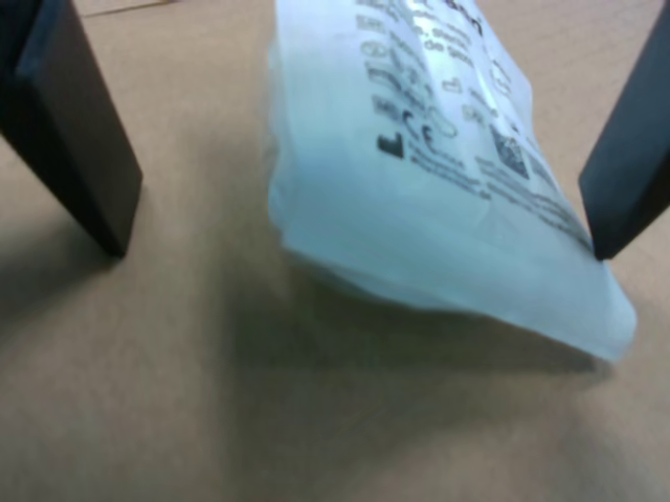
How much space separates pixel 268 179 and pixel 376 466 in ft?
0.20

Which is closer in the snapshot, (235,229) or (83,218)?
(83,218)

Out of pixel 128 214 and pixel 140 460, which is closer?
pixel 140 460

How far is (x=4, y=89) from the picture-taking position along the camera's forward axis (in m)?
0.08

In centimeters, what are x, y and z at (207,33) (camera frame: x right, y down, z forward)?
(-3.2, -5.4, 16.2)

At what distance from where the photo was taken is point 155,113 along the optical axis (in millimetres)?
138

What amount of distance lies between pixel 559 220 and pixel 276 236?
50 millimetres

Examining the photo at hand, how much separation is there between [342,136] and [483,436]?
0.05 meters

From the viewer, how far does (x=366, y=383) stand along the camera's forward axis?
0.10 m

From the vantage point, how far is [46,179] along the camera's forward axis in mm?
91

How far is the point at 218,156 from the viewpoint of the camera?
133mm

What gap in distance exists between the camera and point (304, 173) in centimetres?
8.9

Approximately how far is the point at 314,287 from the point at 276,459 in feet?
0.11

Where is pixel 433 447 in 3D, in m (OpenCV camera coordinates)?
(0.015, 0.031, 0.100)

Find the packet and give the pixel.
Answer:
(440, 177)

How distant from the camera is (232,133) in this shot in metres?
0.14

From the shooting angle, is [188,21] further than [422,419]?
Yes

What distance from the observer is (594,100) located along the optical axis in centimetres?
18.0
